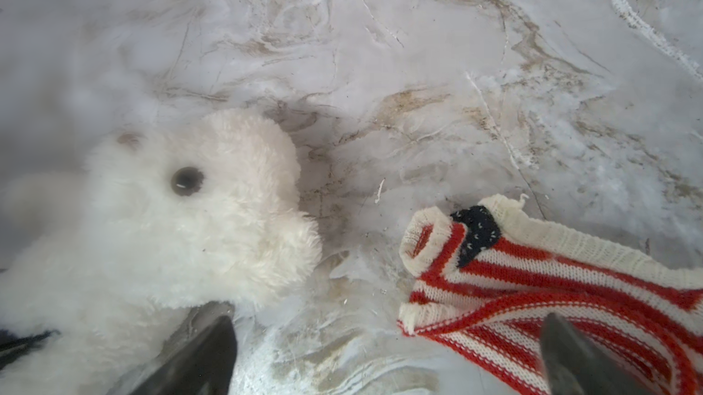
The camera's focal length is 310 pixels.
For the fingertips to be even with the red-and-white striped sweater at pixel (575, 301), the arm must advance 6cm.
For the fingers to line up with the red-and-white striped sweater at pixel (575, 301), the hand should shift 11cm to the right.
